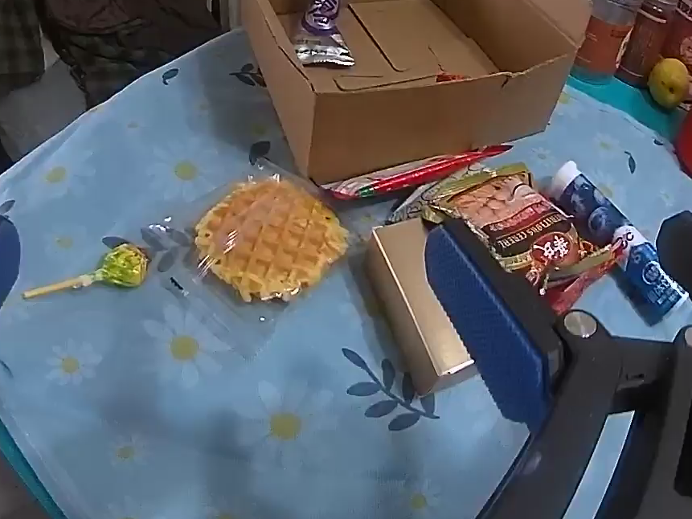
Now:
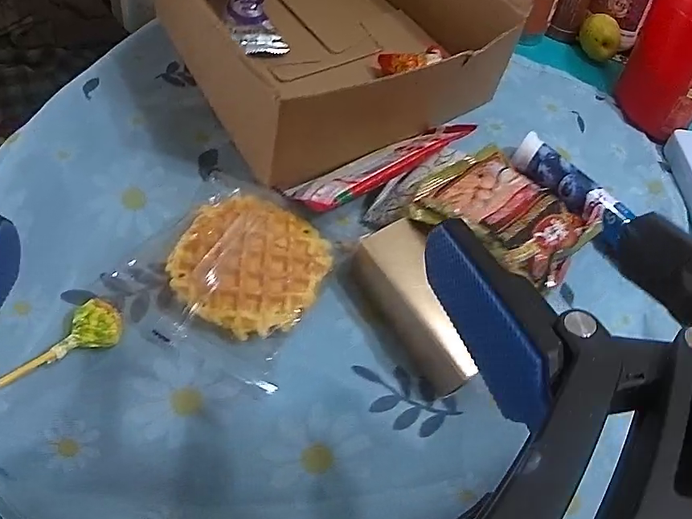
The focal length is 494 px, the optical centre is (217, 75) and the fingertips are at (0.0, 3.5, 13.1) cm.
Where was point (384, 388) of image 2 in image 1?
[367, 375]
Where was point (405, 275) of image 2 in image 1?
[409, 270]
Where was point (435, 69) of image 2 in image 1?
[471, 85]
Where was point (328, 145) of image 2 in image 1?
[370, 149]
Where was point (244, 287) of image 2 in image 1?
[257, 253]
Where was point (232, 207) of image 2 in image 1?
[265, 187]
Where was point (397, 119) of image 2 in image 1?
[440, 134]
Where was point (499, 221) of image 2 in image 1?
[502, 229]
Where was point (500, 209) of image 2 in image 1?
[506, 219]
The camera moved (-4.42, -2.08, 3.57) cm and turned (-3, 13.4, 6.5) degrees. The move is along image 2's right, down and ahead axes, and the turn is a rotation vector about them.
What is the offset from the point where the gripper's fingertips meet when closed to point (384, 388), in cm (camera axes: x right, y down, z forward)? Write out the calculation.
In image 1: (367, 375)
Lens distortion: large, but it has little effect on this depth
Corrected for the turn = (367, 375) rotated by (3, -13.4, -6.5) degrees = (274, 317)
Parallax in x = 274 - 384 = -110 px
Pixels from centre = 274 - 217 = 57 px
Depth = (focal length · move right - pixels from centre · move ahead) / parallax = (494 · (-4.42) - 57 · 3.57) / (-110) = (-2183.48 - 203.49) / (-110) = -2386.97 / (-110) = 21.7 cm
Right of the camera ≈ 9.0 cm
Down from the camera ≈ 17.0 cm
From the fingertips = (right, down, depth) - fingertips = (9.0, 17.0, 21.7) - (0.0, 3.5, 13.1) = (9.0, 13.5, 8.6) cm
Between the fingers? no
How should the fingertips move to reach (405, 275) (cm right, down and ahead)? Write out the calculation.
In image 1: (409, 270)
Lens distortion: large, but it has little effect on this depth
Corrected for the turn = (409, 270) rotated by (3, -13.4, -6.5) degrees = (300, 215)
Parallax in x = 300 - 405 = -105 px
Pixels from centre = 300 - 217 = 83 px
Depth = (focal length · move right - pixels from centre · move ahead) / parallax = (494 · (-4.42) - 83 · 3.57) / (-105) = (-2183.48 - 296.31) / (-105) = -2479.79 / (-105) = 23.6 cm
Right of the camera ≈ 10.1 cm
Down from the camera ≈ 10.8 cm
From the fingertips = (right, down, depth) - fingertips = (10.1, 10.8, 23.6) - (0.0, 3.5, 13.1) = (10.1, 7.3, 10.5) cm
Between the fingers? no
